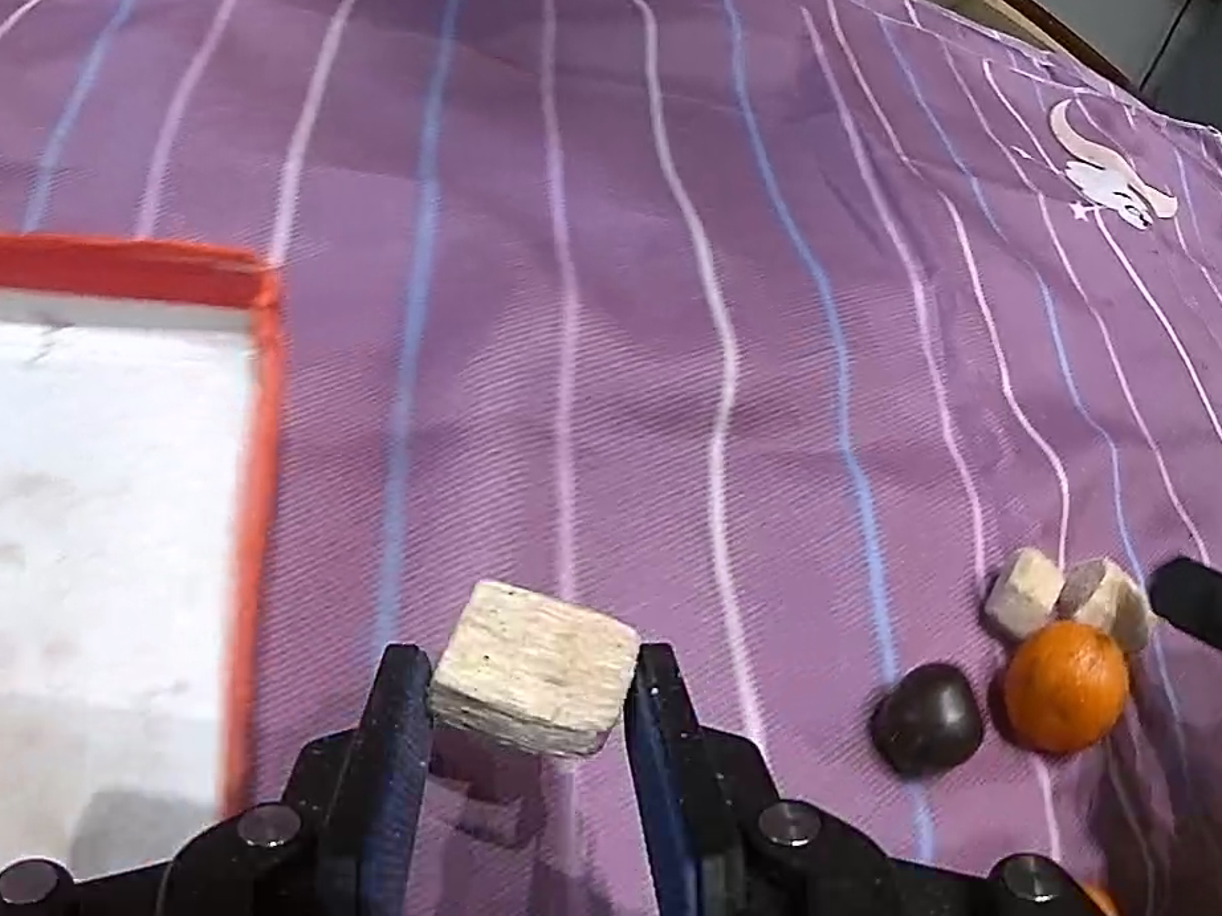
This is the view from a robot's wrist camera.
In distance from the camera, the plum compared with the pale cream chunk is farther.
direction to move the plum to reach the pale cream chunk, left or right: left
